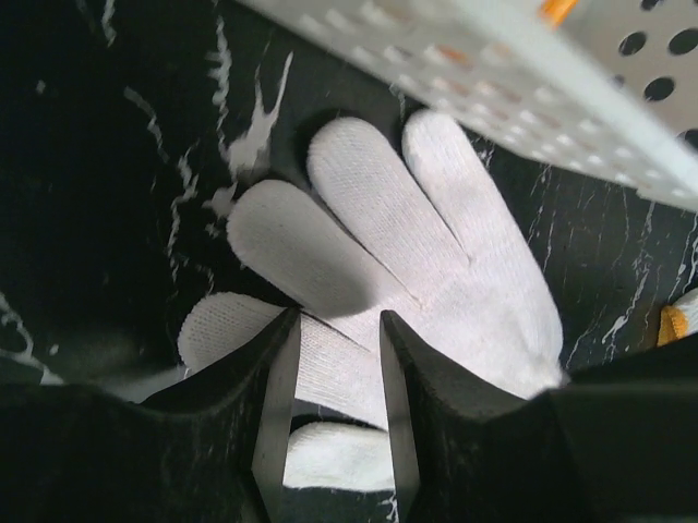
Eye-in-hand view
From where this photo was taken, how far away is the point at 398,161? Roughly is fine. Answer in a sentence.
Answer: The distance from the camera to the point at 398,161 is 14 cm.
Pick the farther one: the point at 79,175 or the point at 320,299. Answer in a sentence.
Answer: Between the point at 79,175 and the point at 320,299, the object deeper in the scene is the point at 320,299.
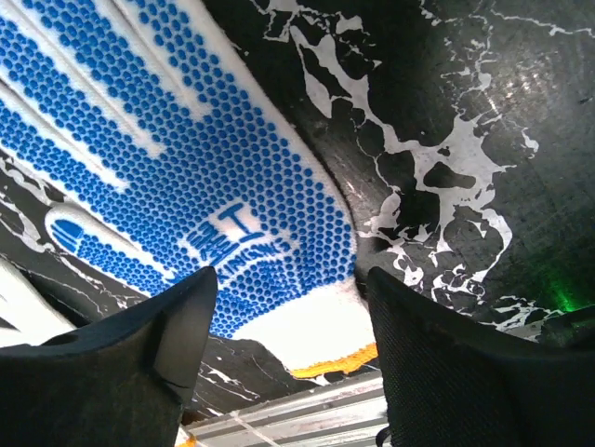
From where this photo was taken, how far away is the point at 526,275? Roughly is fine. Answer in a sentence.
Answer: The distance from the camera to the point at 526,275 is 15 cm.
Pick the farther one: the point at 223,423 or the point at 297,331. Answer in a sentence.
Answer: Between the point at 223,423 and the point at 297,331, the object deeper in the scene is the point at 223,423.
